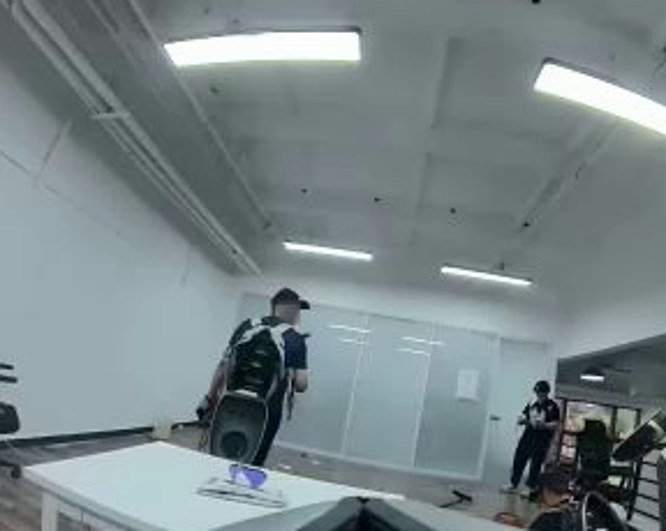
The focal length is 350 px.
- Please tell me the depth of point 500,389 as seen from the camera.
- 15.3 feet.
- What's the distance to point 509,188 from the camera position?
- 12.9 feet.
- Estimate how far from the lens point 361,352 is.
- 16.9 feet.
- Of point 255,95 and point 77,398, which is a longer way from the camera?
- Point 255,95.
